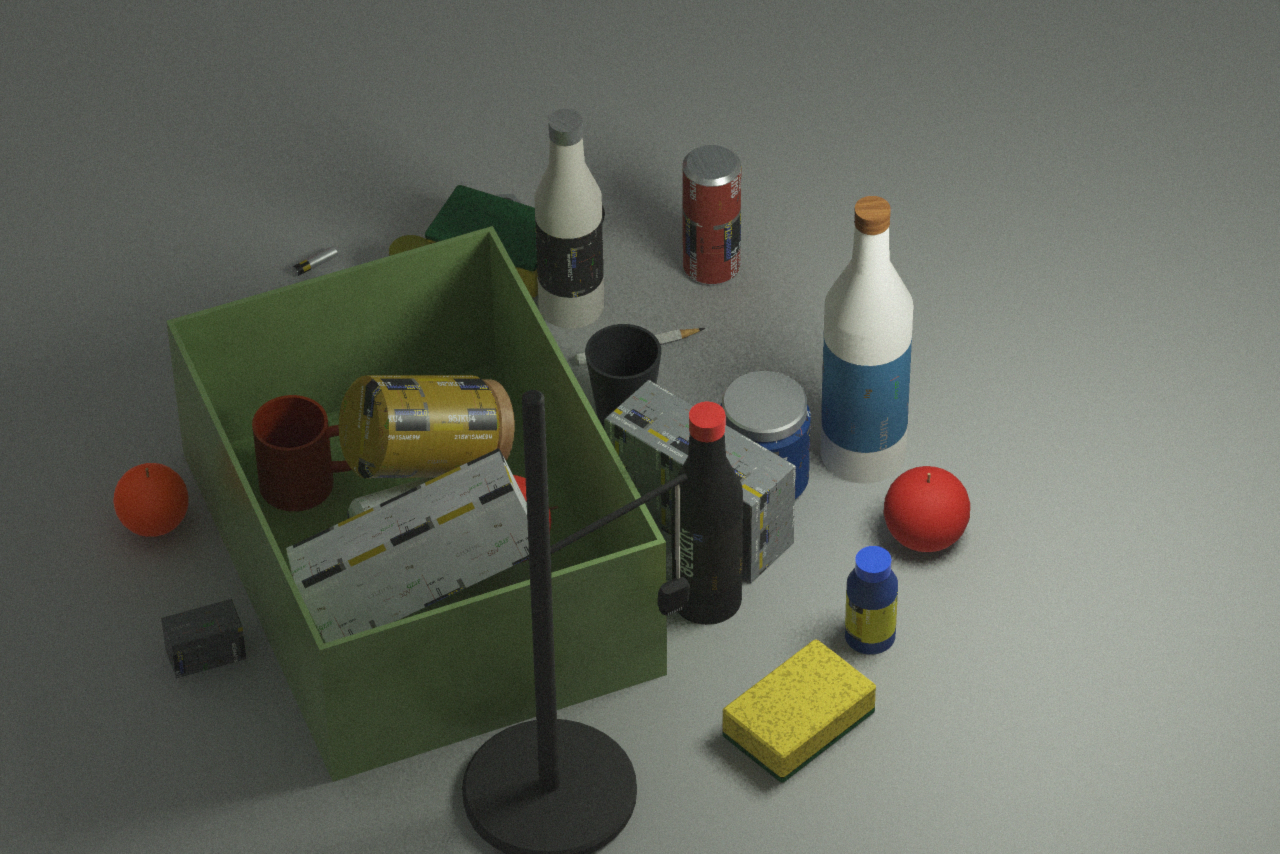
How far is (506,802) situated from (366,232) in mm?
699

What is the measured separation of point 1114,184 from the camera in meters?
4.13

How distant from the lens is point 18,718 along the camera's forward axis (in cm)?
370.3

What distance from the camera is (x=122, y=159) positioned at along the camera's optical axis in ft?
13.67

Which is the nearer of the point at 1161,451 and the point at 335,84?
the point at 1161,451

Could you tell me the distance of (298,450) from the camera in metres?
3.80

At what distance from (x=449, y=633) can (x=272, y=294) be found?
39.6 centimetres

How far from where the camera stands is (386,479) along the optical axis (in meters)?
3.88

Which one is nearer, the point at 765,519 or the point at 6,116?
the point at 765,519

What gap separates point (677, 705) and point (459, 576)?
22.8 centimetres

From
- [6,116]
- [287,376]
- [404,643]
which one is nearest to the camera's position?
[404,643]

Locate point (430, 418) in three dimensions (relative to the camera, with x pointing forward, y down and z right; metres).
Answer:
(3.694, -0.007, -0.176)

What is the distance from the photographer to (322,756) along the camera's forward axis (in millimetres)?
3666

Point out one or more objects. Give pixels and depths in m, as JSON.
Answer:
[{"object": "cup", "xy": [620, 364], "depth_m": 3.915}]

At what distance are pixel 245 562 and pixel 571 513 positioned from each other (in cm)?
29.5

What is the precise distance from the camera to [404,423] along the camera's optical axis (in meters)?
3.68

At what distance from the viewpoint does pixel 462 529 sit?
11.819 ft

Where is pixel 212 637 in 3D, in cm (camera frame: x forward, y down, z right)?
(370.9, 17.7, -36.0)
